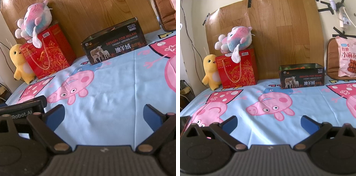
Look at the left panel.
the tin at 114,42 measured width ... 19.6 centimetres
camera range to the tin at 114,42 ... 42.8 centimetres
